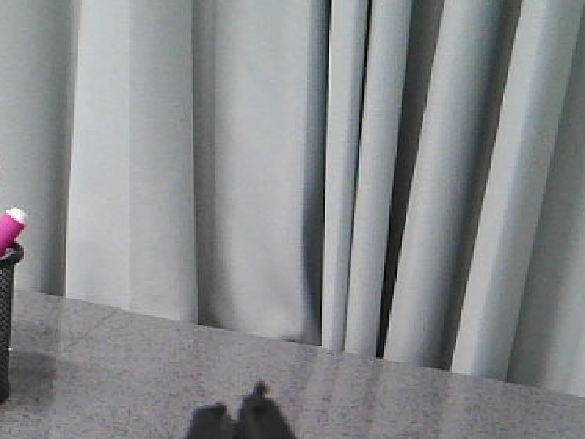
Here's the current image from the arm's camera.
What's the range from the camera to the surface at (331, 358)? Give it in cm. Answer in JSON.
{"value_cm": 65.5}
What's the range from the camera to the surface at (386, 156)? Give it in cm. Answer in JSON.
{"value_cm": 66.9}
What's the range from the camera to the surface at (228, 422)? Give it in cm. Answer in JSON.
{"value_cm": 10.2}
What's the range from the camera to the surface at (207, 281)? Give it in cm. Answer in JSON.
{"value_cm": 72.6}
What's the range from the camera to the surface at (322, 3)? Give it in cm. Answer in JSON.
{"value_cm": 66.5}
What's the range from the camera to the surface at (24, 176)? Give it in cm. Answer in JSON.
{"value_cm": 70.9}
